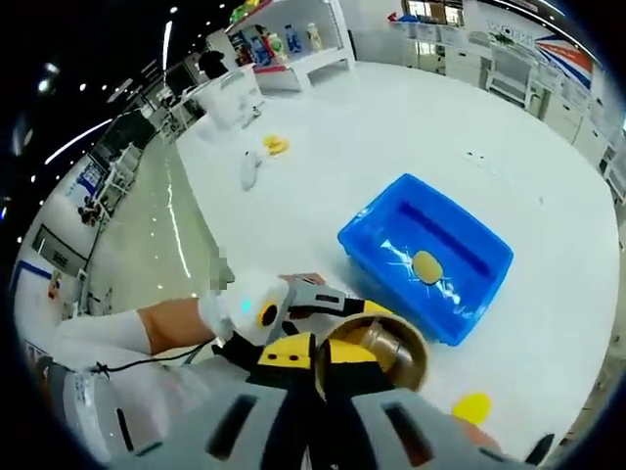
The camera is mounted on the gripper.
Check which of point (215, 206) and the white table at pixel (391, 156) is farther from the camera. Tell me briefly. Comparing the white table at pixel (391, 156) and point (215, 206), the more distant object is point (215, 206).
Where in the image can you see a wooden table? This image doesn't seem to have a wooden table in it.
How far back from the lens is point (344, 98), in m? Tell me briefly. The estimated depth of point (344, 98) from the camera is 0.680 metres.
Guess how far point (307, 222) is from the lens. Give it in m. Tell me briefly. Relative to the camera, point (307, 222) sits at a depth of 0.427 metres.
